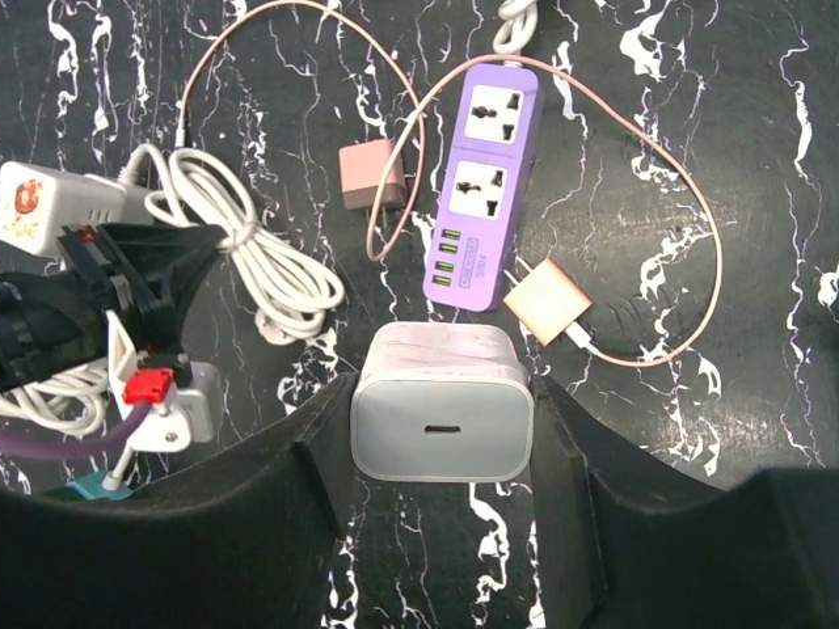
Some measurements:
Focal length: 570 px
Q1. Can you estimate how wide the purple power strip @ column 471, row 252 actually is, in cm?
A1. 5.1 cm.

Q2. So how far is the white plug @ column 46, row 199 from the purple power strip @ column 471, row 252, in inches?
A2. 11.6 in.

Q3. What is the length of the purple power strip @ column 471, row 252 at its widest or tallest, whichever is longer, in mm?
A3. 158 mm.

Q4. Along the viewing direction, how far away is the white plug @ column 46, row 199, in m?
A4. 0.387 m.

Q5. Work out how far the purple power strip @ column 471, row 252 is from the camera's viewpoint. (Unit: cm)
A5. 37.6 cm.

